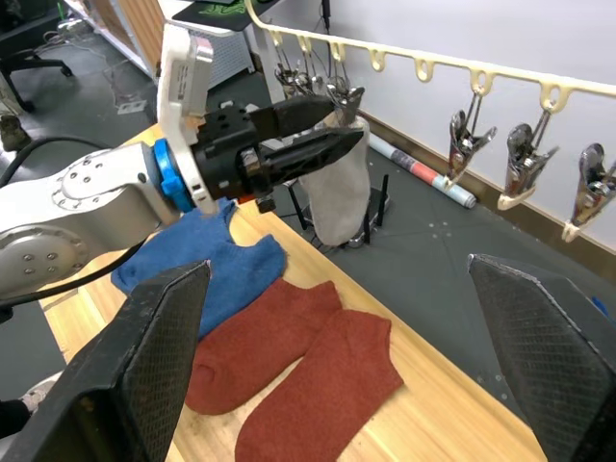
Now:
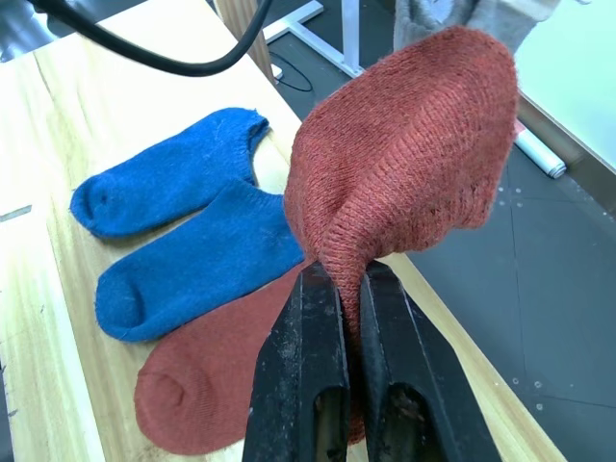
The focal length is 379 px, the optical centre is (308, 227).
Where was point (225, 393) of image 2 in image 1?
[239, 369]
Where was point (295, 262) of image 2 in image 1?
[269, 283]
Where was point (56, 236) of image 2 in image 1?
[103, 304]
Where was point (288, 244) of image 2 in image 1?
[262, 275]
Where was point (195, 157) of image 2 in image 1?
[191, 234]
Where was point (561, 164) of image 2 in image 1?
[471, 196]
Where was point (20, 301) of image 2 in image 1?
hidden
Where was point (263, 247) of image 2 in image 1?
[246, 279]
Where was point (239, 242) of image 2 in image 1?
[230, 279]
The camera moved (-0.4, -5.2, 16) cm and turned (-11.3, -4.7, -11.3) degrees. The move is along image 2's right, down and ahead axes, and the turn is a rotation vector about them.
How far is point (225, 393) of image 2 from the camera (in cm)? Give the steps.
Match in image 1: (239, 369)
Lens distortion: small
Without the rotation = (239, 369) rotated by (11.3, 4.7, 11.3) degrees = (255, 276)
Disparity in y = 276 - 393 = -117 px
Pixels from centre = 276 - 227 = 49 px
Depth = (focal length * move down - pixels from centre * move ahead) / disparity = (379 * (-5.2) - 49 * 16) / (-117) = (-1970.8 - 784) / (-117) = -2754.8 / (-117) = 23.5 cm
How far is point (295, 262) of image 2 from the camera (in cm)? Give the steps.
Match in image 1: (269, 283)
Lens distortion: small
Without the rotation = (269, 283) rotated by (11.3, 4.7, 11.3) degrees = (298, 203)
Disparity in y = 203 - 262 = -59 px
Pixels from centre = 203 - 227 = -24 px
Depth = (focal length * move down - pixels from centre * move ahead) / disparity = (379 * (-5.2) - (-24) * 16) / (-59) = (-1970.8 - (-384)) / (-59) = -1586.8 / (-59) = 26.9 cm
